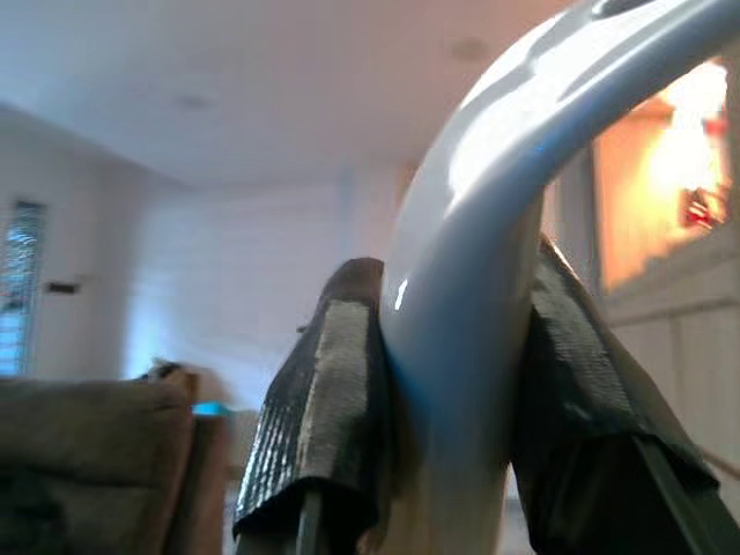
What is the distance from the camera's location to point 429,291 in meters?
0.060

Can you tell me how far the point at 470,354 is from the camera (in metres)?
0.062

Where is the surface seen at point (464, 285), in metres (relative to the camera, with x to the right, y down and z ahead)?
(0.012, 0.002, 0.058)

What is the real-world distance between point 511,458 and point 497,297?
0.084 ft

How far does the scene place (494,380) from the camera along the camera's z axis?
2.53 inches

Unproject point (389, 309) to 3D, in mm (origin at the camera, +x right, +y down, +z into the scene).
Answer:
(3, 5, 66)

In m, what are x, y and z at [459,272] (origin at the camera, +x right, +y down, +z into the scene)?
(0.011, 0.000, 0.058)

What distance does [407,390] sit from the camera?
6.5 centimetres

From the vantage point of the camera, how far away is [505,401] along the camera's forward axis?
2.63 inches

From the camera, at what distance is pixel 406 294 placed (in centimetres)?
6.3

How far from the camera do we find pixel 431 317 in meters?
0.061

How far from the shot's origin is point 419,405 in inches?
2.60

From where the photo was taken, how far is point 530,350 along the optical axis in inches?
2.55
